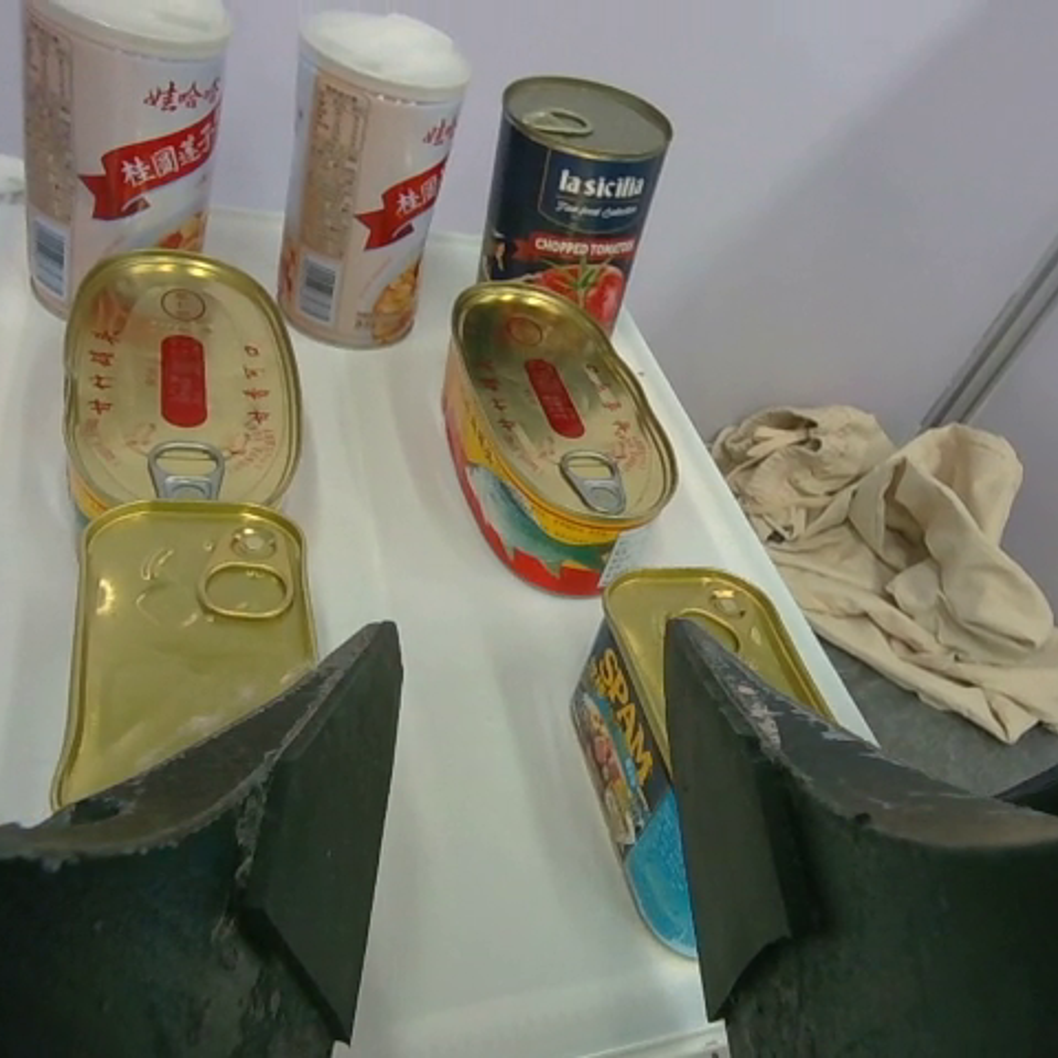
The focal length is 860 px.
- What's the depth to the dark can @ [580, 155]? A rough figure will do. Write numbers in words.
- Thirty-five centimetres.
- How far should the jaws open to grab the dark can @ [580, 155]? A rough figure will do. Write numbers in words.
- Seven centimetres.
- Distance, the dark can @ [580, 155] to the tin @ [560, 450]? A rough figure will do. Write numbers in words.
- Thirteen centimetres.
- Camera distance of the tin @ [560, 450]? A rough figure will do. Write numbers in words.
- Thirty-one centimetres.
